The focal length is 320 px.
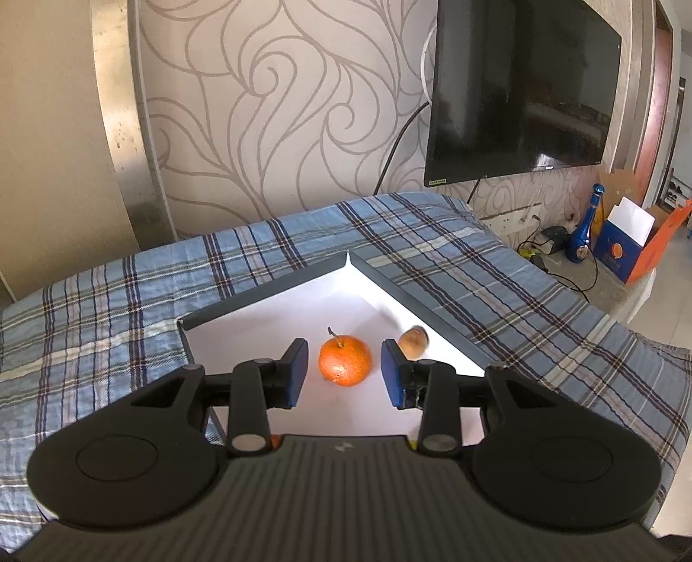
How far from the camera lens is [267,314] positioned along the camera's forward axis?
0.28 m

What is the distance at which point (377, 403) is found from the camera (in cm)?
22.0

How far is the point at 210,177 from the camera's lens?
1.531ft

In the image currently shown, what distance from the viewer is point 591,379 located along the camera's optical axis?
214 mm

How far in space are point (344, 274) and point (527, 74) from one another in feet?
2.01

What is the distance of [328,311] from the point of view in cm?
29.6

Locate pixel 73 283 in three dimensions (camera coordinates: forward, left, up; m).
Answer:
(0.286, 0.327, -0.014)

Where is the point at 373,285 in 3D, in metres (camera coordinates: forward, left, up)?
(0.290, -0.026, -0.013)

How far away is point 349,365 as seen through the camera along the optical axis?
218 millimetres

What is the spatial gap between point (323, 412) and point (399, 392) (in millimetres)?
132

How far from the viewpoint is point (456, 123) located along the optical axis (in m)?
0.51

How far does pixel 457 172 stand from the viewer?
1.916 ft

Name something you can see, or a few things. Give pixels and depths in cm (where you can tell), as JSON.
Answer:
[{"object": "brown fruit", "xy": [414, 342]}, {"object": "shallow white tray", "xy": [277, 315], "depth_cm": 28.0}, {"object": "small stemmed orange mandarin", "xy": [344, 359], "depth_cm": 21.9}, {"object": "plaid blue cloth", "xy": [432, 241], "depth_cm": 39.0}, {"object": "blue bottle", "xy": [583, 233], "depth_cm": 93.1}, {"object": "TV", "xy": [519, 87], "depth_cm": 52.6}]

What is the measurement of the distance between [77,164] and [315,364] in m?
0.41

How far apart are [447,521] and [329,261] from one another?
0.27m

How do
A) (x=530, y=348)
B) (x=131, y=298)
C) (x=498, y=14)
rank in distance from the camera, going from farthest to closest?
1. (x=498, y=14)
2. (x=131, y=298)
3. (x=530, y=348)

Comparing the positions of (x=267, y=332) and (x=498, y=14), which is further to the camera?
(x=498, y=14)

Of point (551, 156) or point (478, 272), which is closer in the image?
point (478, 272)
